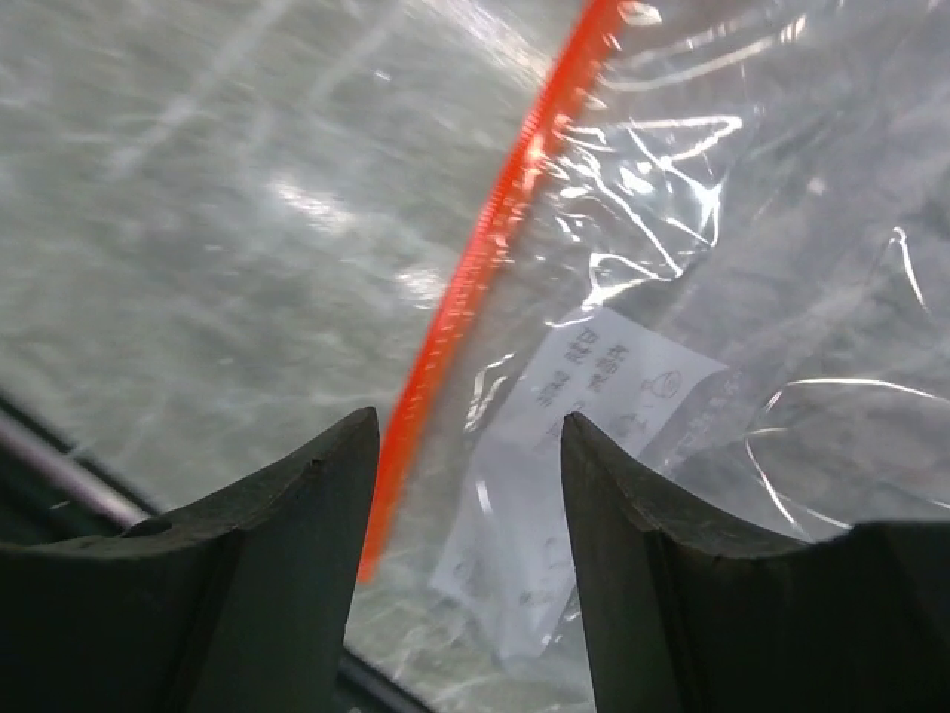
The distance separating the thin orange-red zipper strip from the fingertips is 4.8 in.
